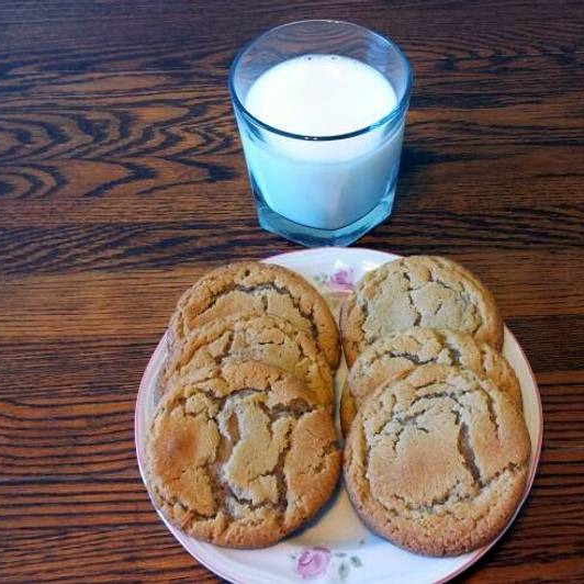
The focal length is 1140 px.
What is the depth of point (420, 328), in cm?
52.6
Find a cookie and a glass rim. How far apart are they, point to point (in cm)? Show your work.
Cookie: pixel (436, 461), depth ≈ 48.8 cm
Glass rim: pixel (330, 137), depth ≈ 53.4 cm
Difference across the image ≈ 15.2 cm
Depth difference = 53.4 − 48.8 = 4.6 cm
Straight-line distance = √(difference across the image² + depth difference²) = √(15.2² + 4.6²) = 15.9 cm
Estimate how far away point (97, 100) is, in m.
0.680
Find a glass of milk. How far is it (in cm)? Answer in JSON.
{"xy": [322, 127], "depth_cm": 55.6}
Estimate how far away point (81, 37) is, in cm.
72.0
